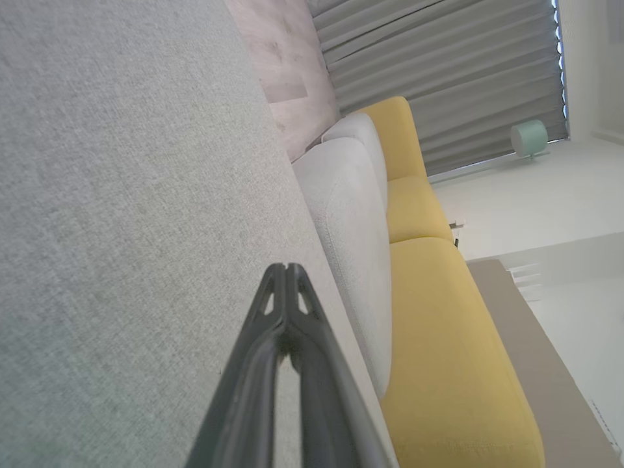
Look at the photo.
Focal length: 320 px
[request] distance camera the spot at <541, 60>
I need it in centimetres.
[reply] It's roughly 301 centimeters from the lens.
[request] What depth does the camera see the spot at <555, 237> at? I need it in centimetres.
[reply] About 185 centimeters from the camera.
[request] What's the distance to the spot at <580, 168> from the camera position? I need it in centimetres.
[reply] It's 256 centimeters away.
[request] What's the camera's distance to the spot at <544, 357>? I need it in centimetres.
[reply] Approximately 120 centimeters.
